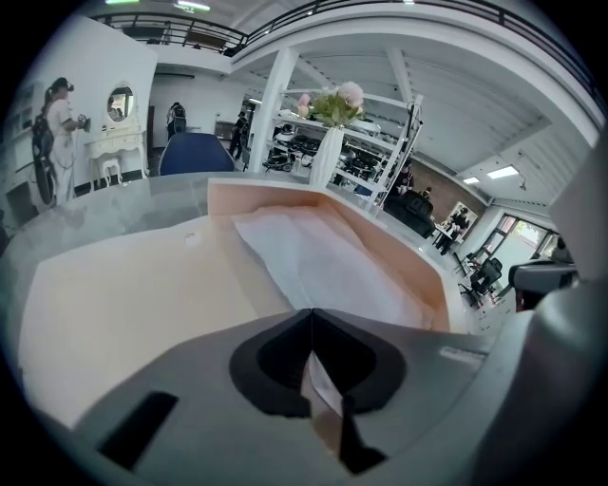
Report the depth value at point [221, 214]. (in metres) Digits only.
0.189

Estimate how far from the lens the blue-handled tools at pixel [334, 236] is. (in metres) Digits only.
Not in the image.

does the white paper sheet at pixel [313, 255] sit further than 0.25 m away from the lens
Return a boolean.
False

